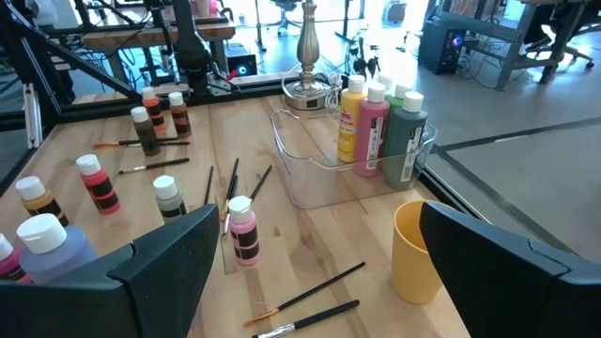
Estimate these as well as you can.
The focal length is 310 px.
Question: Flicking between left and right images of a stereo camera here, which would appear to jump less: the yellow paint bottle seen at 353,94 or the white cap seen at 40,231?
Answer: The yellow paint bottle.

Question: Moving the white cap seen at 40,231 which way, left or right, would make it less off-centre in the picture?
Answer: Right.

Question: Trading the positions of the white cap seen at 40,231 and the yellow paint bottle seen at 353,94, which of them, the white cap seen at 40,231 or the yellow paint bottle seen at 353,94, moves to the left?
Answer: The yellow paint bottle.

